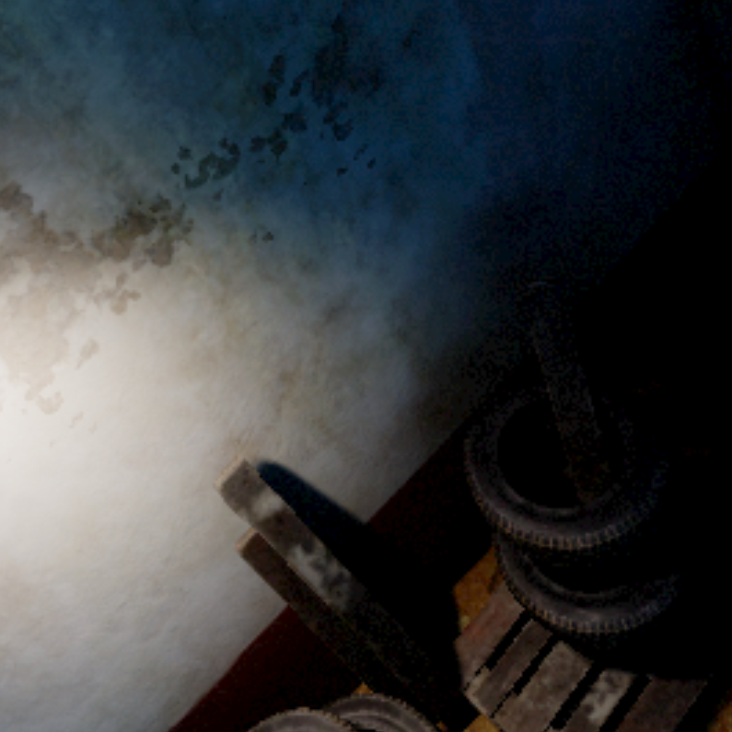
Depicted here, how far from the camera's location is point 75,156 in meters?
2.25

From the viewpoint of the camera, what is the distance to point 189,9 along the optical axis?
88.4 inches

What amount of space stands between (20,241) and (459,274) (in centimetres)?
179

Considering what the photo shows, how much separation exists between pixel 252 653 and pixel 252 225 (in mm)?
1905

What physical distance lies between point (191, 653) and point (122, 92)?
2.26 metres

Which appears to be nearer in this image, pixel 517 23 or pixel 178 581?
pixel 517 23

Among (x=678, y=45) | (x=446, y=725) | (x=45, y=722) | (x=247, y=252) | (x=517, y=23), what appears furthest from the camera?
(x=446, y=725)

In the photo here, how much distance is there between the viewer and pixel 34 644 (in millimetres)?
3067

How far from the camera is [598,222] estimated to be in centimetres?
393

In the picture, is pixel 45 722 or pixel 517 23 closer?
pixel 517 23

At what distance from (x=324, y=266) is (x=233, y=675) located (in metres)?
1.78

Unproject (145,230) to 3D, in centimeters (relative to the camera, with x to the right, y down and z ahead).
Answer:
(-65, -40, 252)

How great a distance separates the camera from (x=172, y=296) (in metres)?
2.71

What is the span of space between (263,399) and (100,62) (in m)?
1.40

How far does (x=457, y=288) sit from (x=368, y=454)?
29.2 inches

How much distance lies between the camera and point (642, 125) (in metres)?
3.80

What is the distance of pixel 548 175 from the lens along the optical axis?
3.57 m

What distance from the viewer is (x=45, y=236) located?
2.32 meters

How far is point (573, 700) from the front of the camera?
4.14 meters

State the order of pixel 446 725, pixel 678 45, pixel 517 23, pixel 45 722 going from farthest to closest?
pixel 446 725
pixel 678 45
pixel 45 722
pixel 517 23

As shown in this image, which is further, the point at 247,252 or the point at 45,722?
the point at 45,722

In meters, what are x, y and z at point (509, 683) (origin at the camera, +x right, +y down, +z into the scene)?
(0.53, 1.22, 4.13)

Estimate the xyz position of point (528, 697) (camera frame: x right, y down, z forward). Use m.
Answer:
(0.59, 1.25, 4.08)
